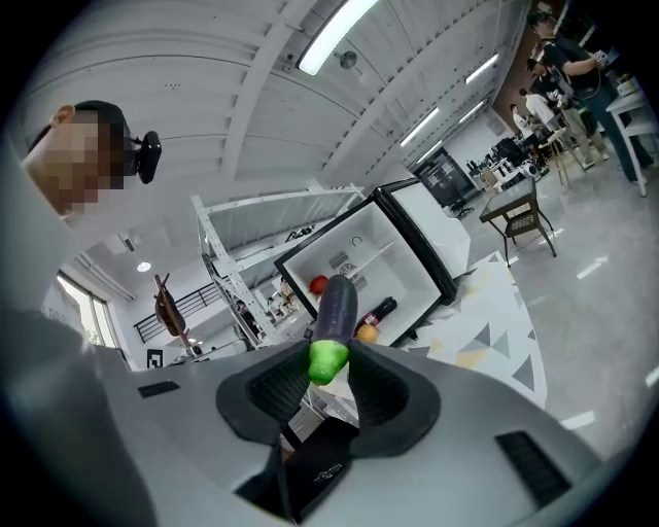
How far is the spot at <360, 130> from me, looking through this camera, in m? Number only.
2.188
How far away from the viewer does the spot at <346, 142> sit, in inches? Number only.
94.7
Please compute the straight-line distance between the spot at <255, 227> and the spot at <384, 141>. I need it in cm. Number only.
370.6
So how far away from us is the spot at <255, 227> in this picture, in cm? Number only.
130.6
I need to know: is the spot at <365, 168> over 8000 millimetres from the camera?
No.
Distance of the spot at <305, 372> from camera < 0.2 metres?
Yes.
